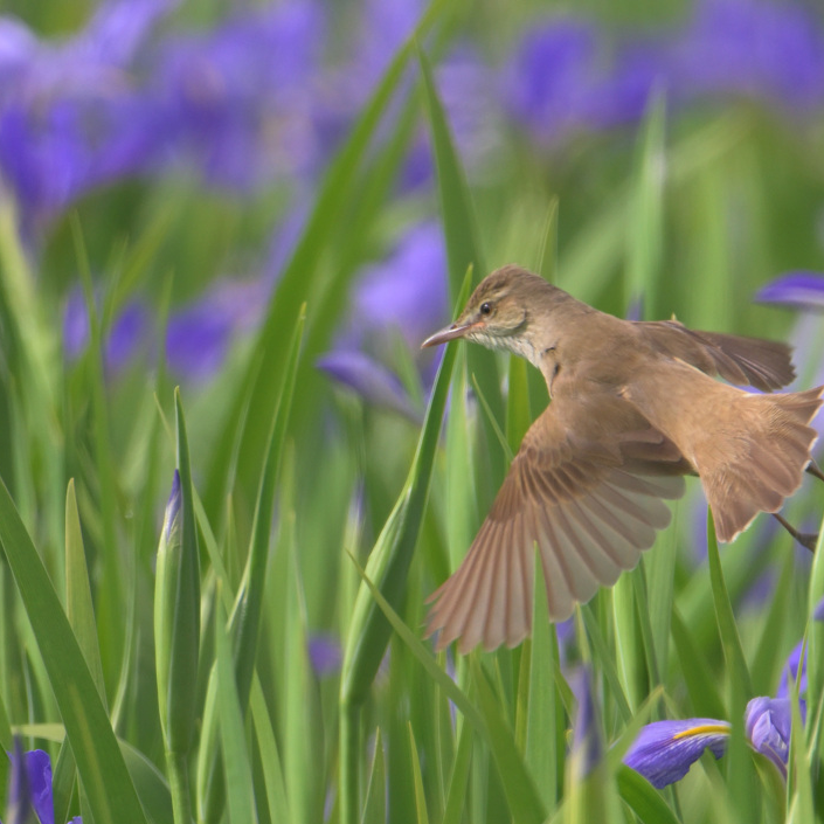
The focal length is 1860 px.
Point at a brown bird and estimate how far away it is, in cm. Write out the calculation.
Position in the image: (616, 448)
Edges: (429, 599), (763, 340)
Apparent size = √((763 − 429)² + (599 − 340)²) = 423 px
Actual size ≈ 15.1 cm
Distance = focal length × actual size / apparent size = 1860 × 15.1 / 423 = 66.4 cm
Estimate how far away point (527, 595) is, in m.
0.626
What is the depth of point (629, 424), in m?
0.670
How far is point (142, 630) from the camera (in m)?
0.713
